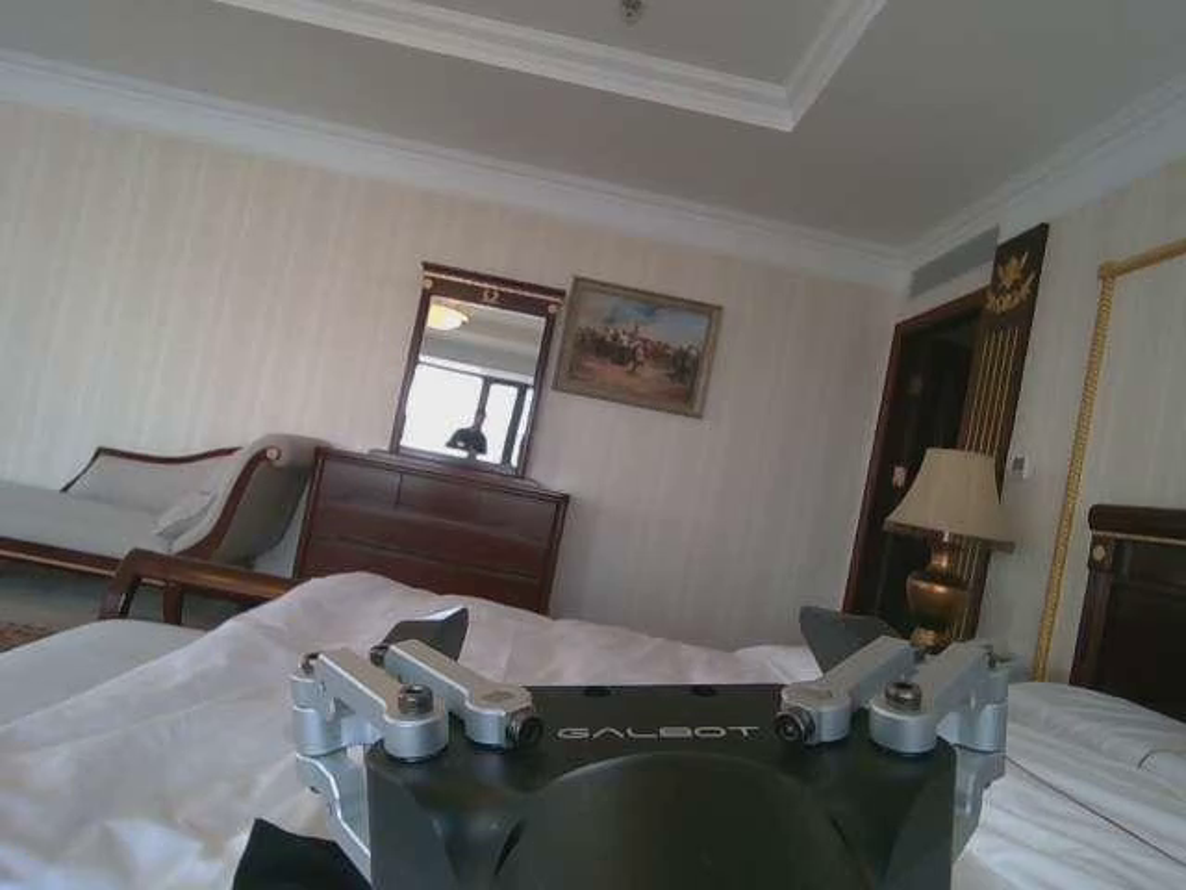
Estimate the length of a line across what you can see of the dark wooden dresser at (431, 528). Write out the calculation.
Actual span ≈ 109.8 cm
Opposite edges: (305, 510), (558, 548)
Apparent span = √((558 - 305)² + (548 - 510)²) = 256 px
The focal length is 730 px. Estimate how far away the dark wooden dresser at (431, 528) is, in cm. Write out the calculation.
Depth = focal length · actual span / apparent span = 730 · 109.8 / 256 = 313.1 cm
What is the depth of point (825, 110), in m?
2.644
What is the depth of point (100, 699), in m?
0.790
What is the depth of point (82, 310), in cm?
347.0
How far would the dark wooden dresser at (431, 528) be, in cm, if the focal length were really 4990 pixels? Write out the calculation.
Depth = focal length · actual span / apparent span = 4990 · 109.8 / 256 = 2140.2 cm
